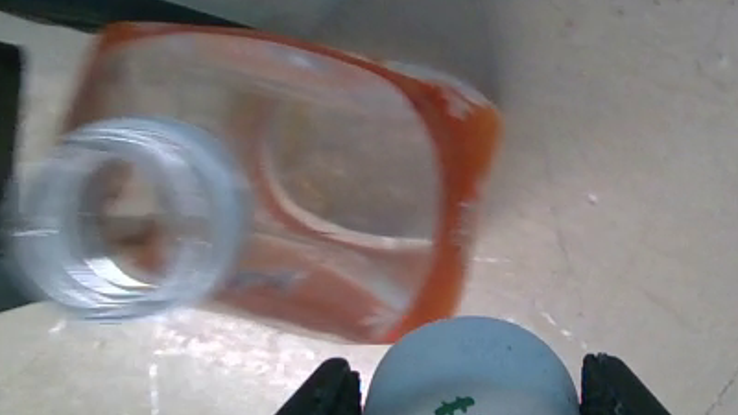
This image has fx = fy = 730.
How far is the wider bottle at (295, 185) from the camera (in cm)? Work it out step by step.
Physical size: about 8.2 cm
Edge pixels: (42, 163), (476, 201)
Size in pixels = sqrt((476 - 42)^2 + (201 - 163)^2) = 436 px
Distance = focal length * physical size / size in pixels = 730 * 8.2 / 436 = 13.7 cm
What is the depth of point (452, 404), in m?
0.087
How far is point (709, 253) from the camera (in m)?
0.289
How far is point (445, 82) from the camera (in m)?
0.295
